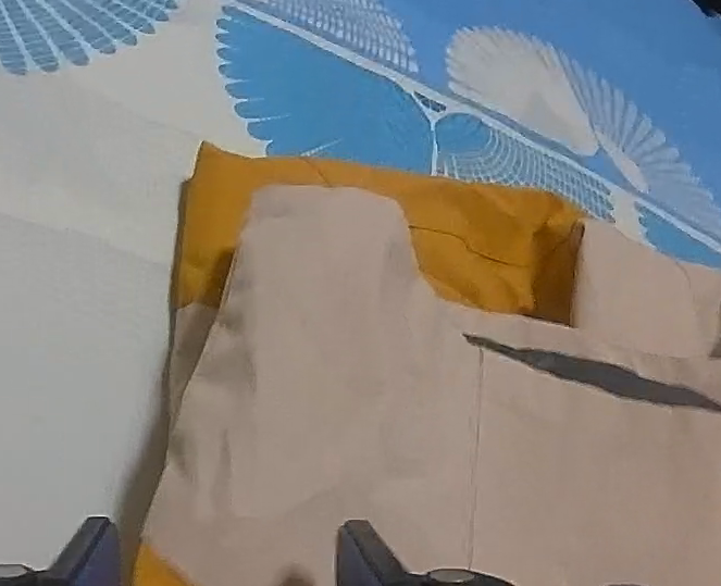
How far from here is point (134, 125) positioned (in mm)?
338

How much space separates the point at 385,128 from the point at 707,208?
1.048ft

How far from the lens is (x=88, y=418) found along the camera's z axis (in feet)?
0.807

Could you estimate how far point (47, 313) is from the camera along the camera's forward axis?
10.28 inches

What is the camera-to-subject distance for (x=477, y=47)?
56.6 cm

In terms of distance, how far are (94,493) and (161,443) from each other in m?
0.030

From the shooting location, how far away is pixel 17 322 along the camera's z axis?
253 mm

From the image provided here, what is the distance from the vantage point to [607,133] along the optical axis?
0.590 meters

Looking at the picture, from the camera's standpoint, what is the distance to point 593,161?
1.802 ft

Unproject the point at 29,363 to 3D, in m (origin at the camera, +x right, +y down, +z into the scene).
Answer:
(-0.106, 0.022, 0.246)

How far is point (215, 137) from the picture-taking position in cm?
35.9

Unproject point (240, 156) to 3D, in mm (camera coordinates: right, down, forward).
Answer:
(-49, -58, 336)

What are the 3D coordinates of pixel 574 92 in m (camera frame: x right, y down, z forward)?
(0.169, -0.154, 0.604)

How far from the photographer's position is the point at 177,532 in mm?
177

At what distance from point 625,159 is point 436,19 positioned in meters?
0.171

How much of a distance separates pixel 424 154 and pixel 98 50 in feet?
0.596

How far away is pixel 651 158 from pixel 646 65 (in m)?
0.180

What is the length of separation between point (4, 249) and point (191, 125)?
11.9 cm
